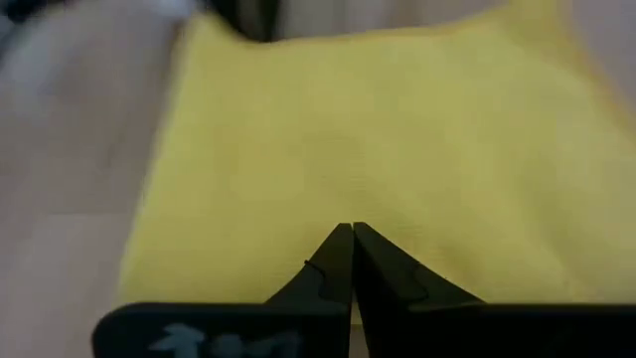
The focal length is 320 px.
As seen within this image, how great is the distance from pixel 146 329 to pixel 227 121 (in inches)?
5.13

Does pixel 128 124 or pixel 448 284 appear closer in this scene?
pixel 448 284

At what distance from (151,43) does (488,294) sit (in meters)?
0.237

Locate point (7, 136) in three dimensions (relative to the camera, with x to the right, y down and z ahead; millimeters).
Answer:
(-173, -25, 177)

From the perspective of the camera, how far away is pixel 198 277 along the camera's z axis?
0.396 ft

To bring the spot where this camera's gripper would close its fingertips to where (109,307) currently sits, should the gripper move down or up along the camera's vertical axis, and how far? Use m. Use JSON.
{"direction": "down", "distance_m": 0.030}

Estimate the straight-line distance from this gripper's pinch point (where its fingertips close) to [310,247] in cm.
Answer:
2.0

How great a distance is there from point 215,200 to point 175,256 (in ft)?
0.087

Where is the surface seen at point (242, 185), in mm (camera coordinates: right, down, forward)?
(-33, 2, 138)

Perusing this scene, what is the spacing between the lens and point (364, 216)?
127 mm

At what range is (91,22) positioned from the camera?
234 mm

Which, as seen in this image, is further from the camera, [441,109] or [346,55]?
[346,55]

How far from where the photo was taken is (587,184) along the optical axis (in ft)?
0.412

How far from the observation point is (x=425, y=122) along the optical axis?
0.483 feet

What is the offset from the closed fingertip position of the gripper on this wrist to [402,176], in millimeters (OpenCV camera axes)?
(24, -20, 25)

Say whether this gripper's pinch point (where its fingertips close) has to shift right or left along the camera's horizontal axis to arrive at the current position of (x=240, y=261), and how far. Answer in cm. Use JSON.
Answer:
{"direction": "left", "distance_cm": 4.0}

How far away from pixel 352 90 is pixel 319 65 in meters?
0.025

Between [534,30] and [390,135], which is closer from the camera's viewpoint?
[390,135]

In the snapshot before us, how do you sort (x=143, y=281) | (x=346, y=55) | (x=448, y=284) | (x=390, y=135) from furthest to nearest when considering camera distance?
(x=346, y=55), (x=390, y=135), (x=143, y=281), (x=448, y=284)

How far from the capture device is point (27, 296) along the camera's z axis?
0.417 feet

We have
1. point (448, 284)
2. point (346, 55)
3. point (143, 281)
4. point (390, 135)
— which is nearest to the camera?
point (448, 284)

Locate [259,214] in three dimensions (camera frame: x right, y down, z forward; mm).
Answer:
(-24, 13, 131)

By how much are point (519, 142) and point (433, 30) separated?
0.081m

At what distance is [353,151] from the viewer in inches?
5.61

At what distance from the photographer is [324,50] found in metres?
0.175

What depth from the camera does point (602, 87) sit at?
15.0 cm
